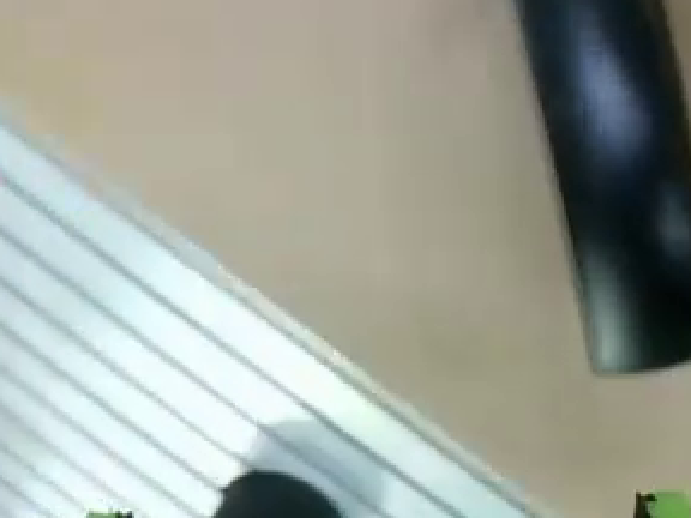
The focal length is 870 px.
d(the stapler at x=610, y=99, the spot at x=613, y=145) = 0.9 centimeters.
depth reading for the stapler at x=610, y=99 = 16.3 centimeters.
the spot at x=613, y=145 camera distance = 16.5 centimeters.
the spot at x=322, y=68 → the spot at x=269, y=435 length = 28.6 centimeters.
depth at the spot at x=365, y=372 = 25.9 centimeters.
